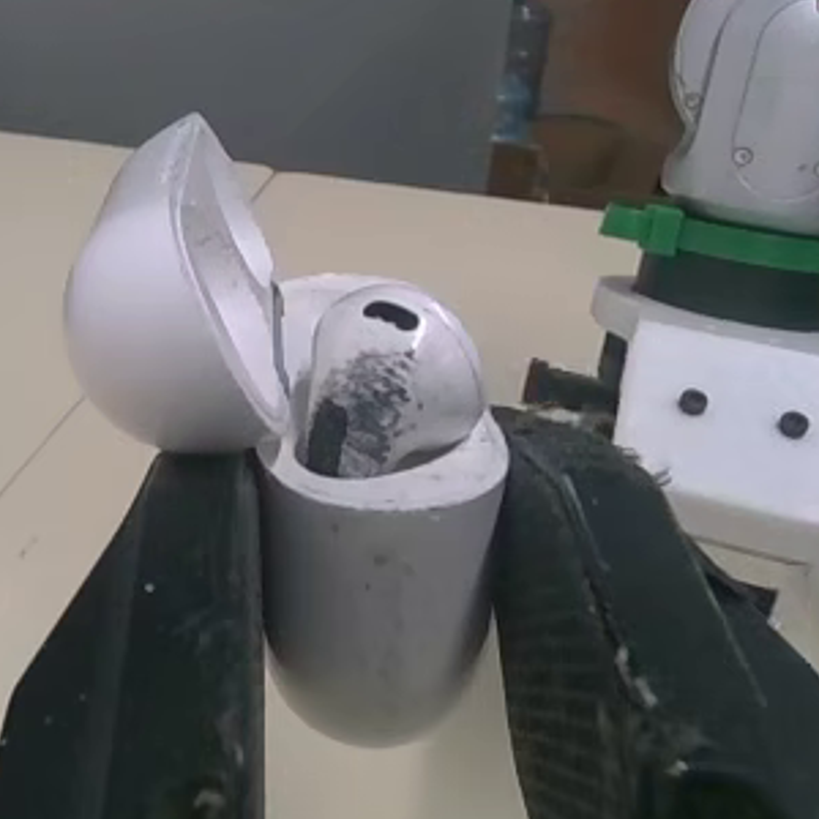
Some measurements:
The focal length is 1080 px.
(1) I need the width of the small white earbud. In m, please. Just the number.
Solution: 0.014
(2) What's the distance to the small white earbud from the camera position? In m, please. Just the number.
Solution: 0.084
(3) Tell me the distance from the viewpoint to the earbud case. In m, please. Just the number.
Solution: 0.075
